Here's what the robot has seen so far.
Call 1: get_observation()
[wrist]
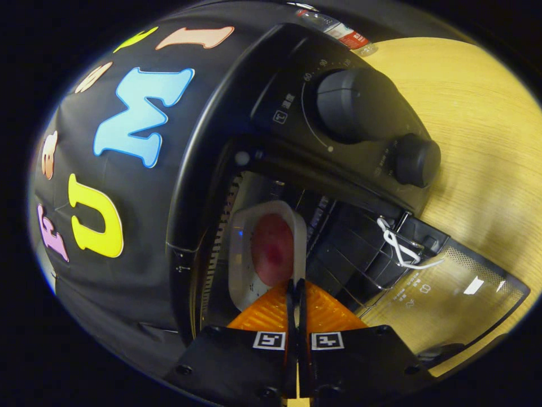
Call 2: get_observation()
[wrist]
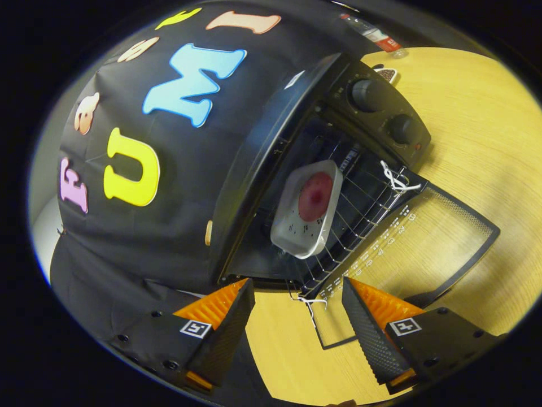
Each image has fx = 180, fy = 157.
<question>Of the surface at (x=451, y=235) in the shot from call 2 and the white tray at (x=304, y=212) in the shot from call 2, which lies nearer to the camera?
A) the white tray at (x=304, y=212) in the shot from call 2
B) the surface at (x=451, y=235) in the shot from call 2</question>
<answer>B</answer>
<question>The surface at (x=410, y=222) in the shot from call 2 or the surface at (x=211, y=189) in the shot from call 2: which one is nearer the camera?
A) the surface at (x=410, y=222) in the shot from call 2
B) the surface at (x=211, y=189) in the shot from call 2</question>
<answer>A</answer>
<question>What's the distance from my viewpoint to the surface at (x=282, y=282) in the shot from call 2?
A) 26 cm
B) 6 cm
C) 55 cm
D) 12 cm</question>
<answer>A</answer>
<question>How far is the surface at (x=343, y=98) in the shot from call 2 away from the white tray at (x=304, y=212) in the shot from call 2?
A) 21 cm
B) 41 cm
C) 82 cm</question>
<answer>A</answer>
